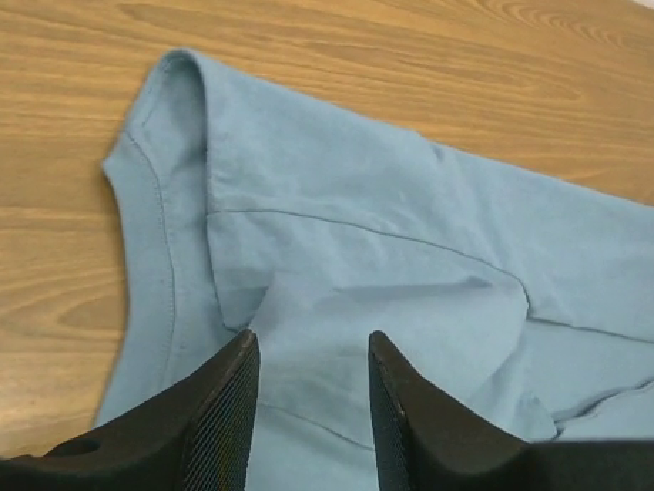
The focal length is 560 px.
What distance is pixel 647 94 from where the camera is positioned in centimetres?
56.4

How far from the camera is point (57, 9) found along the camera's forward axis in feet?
0.96

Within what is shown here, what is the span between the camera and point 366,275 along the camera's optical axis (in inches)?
12.70

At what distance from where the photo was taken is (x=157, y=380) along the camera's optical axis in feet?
0.84

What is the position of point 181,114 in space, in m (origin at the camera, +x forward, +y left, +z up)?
(0.306, 0.079, 0.071)

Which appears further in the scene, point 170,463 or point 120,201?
point 120,201

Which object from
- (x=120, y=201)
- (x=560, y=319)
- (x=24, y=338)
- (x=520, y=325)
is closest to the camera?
(x=24, y=338)

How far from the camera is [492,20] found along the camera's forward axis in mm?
472

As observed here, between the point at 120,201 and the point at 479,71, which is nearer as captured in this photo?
the point at 120,201

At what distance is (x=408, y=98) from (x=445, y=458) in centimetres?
35.6

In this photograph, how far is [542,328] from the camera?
0.38 m

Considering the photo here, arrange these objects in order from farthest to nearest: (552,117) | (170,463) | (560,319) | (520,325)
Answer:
(552,117)
(560,319)
(520,325)
(170,463)

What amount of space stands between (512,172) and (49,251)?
0.31 meters

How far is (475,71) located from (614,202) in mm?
166

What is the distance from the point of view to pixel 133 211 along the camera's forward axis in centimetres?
27.5

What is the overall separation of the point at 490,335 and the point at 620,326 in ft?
0.56

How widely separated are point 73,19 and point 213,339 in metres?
0.18

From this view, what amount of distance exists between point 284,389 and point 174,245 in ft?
0.30

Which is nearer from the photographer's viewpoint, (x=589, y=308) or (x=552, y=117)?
(x=589, y=308)

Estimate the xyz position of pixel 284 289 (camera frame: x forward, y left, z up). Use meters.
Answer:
(0.277, 0.021, -0.022)

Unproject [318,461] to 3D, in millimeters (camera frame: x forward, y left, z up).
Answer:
(280, 4, -111)

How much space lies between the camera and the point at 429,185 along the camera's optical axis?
358mm

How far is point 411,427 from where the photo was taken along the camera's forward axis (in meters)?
0.08
